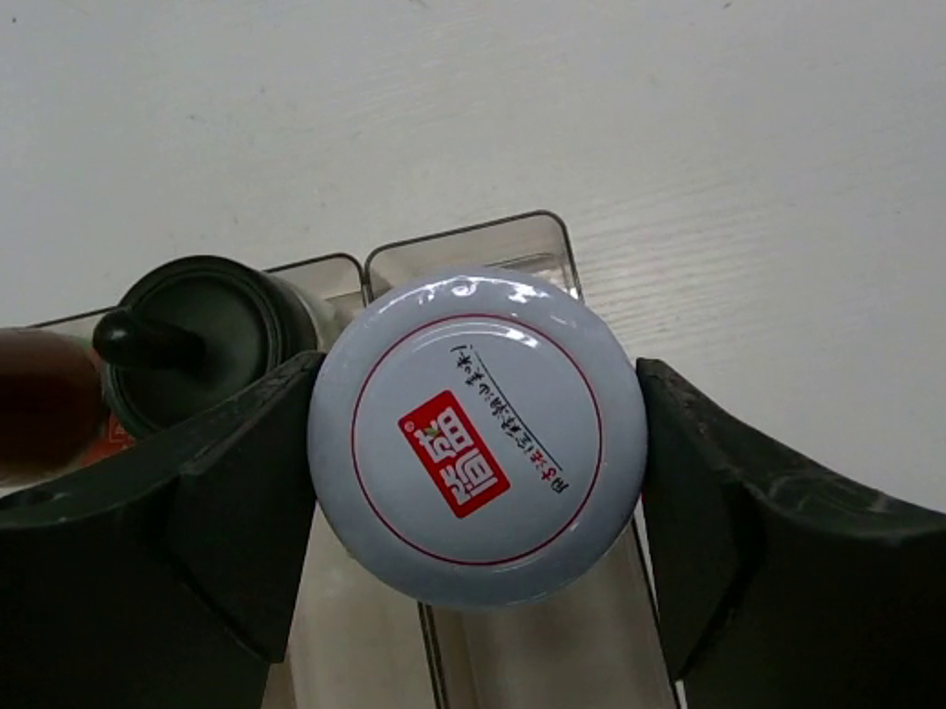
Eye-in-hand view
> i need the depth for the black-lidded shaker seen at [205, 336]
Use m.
0.22 meters
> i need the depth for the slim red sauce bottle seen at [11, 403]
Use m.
0.21 meters
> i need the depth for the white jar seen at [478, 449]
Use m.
0.12 meters
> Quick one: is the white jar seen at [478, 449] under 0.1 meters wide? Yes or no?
yes
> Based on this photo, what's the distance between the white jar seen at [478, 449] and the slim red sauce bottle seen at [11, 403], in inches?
7 inches
